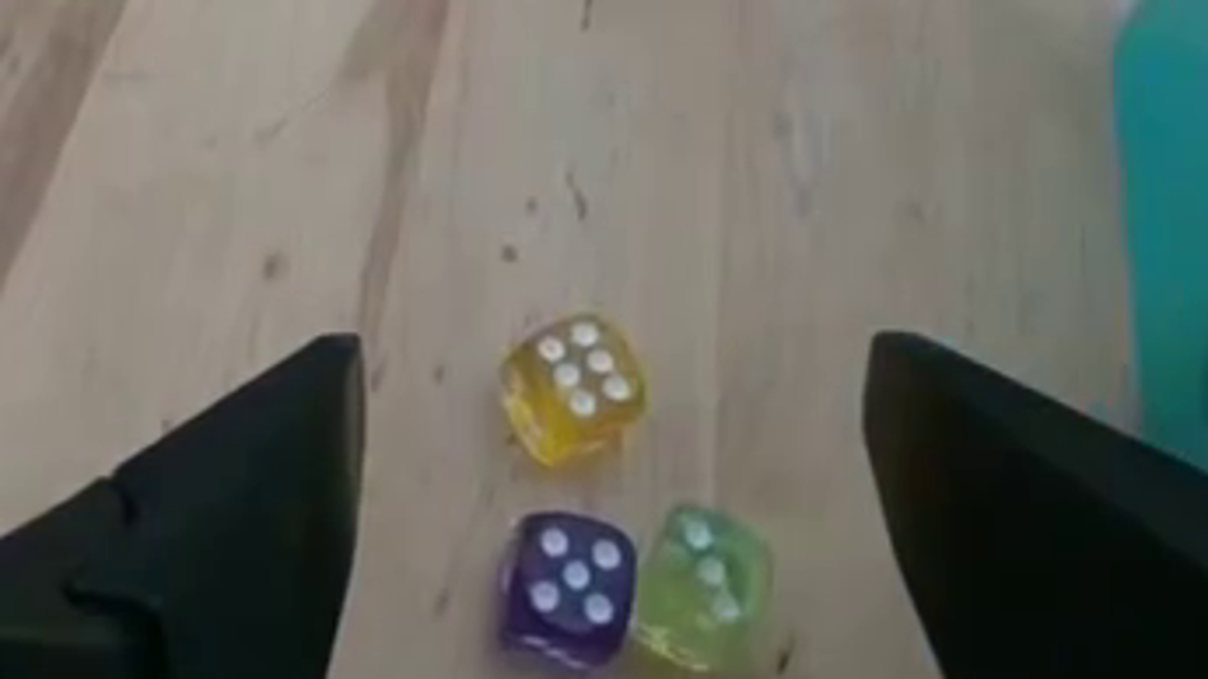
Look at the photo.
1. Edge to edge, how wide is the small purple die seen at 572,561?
0.014 metres.
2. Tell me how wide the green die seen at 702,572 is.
0.015 metres.
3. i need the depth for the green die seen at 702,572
0.129 metres.
